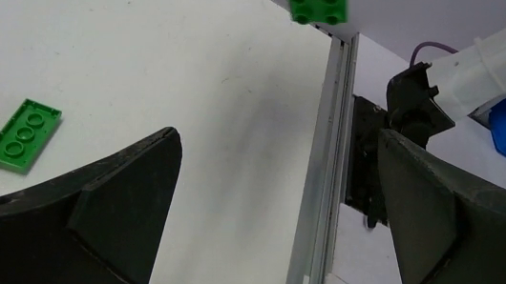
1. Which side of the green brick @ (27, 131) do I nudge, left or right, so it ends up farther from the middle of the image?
right
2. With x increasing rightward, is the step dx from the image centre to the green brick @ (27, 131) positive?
no
